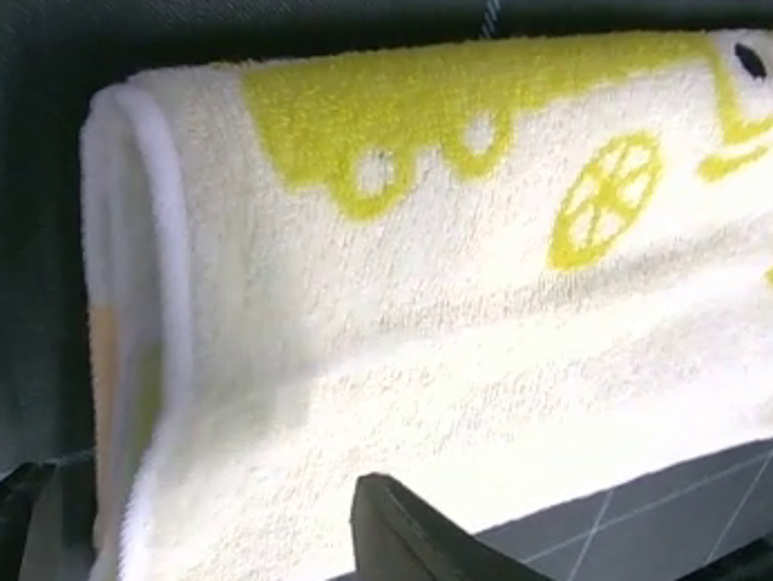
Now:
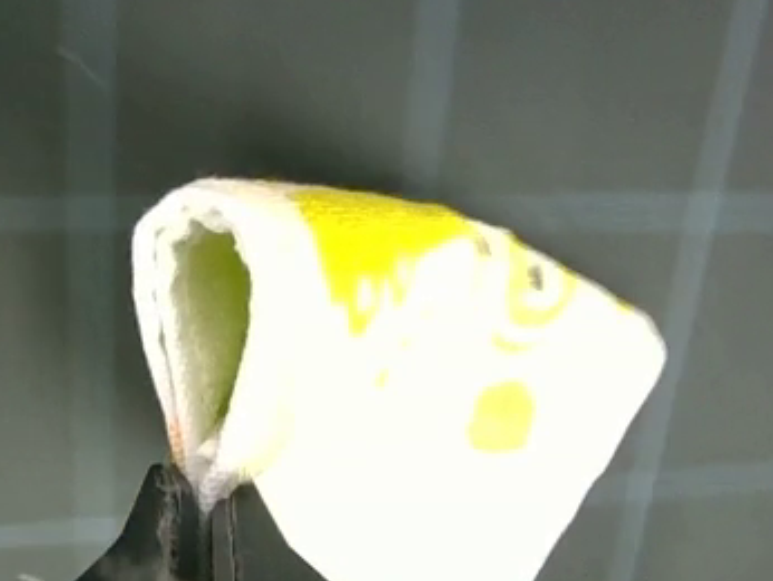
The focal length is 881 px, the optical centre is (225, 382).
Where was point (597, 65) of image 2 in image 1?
out of view
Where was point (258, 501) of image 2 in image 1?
moved
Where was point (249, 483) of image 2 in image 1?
moved
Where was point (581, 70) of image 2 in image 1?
out of view
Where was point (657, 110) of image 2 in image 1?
out of view
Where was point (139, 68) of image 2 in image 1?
out of view
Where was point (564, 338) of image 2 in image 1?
out of view
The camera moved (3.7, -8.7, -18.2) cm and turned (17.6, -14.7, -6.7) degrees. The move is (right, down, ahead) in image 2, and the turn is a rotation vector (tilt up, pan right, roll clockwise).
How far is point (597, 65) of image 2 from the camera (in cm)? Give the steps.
In image 1: out of view, so can't triangulate
Depth ≈ 28.0 cm
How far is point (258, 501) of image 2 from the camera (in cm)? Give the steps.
In image 1: it moved, so can't triangulate
Depth ≈ 12.6 cm
